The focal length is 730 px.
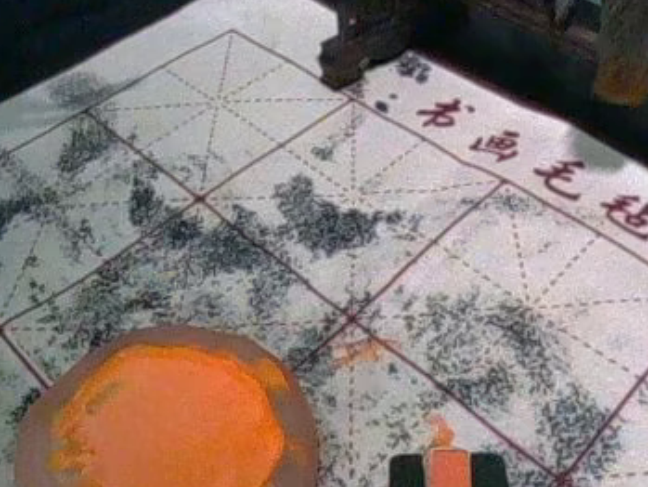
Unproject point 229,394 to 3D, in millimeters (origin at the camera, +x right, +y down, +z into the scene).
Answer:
(-31, 51, 254)

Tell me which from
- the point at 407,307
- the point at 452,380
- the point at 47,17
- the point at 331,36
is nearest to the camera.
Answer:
the point at 452,380

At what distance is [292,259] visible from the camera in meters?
0.313

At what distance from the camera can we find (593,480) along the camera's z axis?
23.3 centimetres

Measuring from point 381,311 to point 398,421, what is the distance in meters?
0.049

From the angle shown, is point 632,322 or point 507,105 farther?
point 507,105

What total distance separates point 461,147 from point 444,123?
0.019m

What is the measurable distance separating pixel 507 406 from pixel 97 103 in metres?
0.267

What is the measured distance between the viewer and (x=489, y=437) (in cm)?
25.0

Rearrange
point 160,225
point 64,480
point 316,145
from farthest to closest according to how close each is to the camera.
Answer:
point 316,145
point 160,225
point 64,480

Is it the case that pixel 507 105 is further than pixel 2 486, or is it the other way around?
pixel 507 105

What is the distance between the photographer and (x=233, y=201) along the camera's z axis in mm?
339

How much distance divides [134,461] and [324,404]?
0.217 feet

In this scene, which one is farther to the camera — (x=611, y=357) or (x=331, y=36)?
(x=331, y=36)

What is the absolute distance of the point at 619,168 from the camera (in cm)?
32.4

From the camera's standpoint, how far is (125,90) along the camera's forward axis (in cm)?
40.4

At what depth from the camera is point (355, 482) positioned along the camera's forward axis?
245mm

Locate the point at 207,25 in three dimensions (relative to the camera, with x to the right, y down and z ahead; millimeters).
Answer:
(-68, -128, 439)

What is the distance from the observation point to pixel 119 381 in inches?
10.40

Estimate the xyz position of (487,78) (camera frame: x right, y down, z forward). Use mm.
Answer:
(86, -87, 378)

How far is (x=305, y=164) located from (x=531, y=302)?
128 mm

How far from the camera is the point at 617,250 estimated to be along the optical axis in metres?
0.293

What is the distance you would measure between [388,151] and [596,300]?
0.407ft
